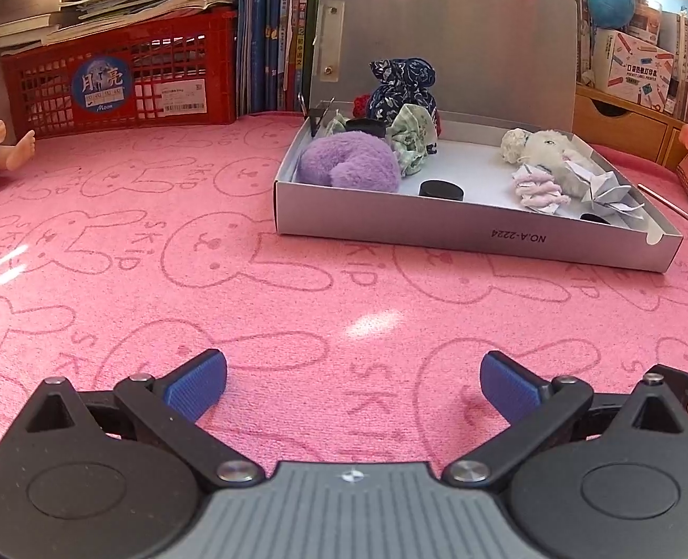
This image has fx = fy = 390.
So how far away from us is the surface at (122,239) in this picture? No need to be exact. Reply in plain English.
In this image, the depth of the surface at (122,239) is roughly 0.23 m.
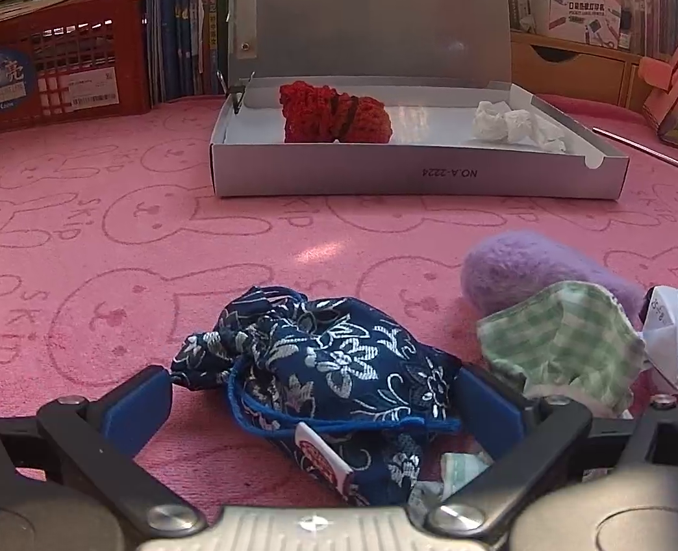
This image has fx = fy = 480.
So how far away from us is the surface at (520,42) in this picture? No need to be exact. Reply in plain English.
In this image, the depth of the surface at (520,42) is roughly 0.53 m.
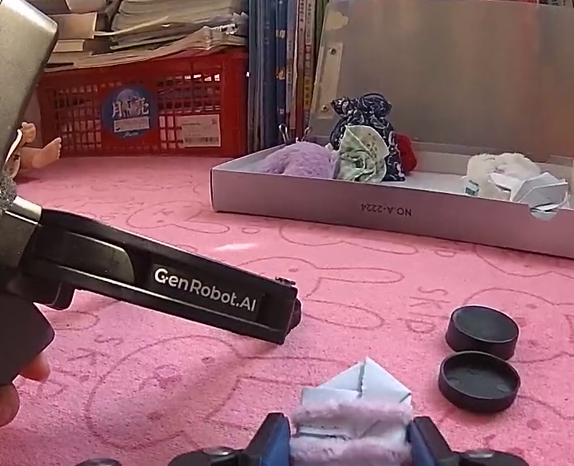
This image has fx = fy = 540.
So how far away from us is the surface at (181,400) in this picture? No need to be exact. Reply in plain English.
In this image, the depth of the surface at (181,400) is roughly 0.21 m.
